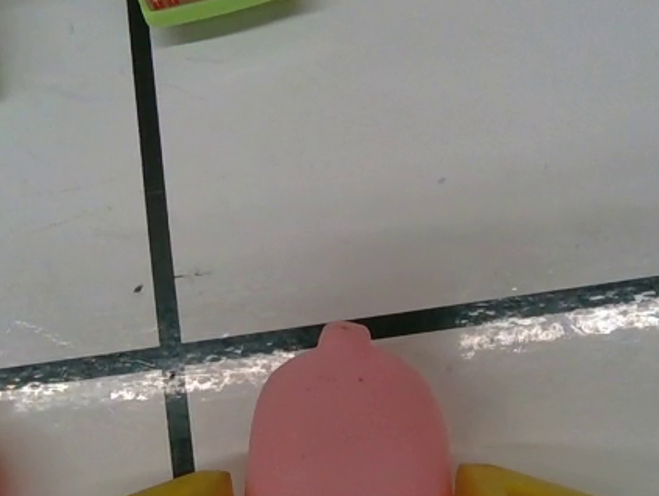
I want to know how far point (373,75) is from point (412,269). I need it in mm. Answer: 36 mm
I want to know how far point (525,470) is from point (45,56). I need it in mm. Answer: 116 mm
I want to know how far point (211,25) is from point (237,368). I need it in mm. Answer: 64 mm
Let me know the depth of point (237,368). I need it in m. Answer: 0.107 m
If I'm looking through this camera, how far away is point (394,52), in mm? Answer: 115 mm
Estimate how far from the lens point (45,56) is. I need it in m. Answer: 0.120 m
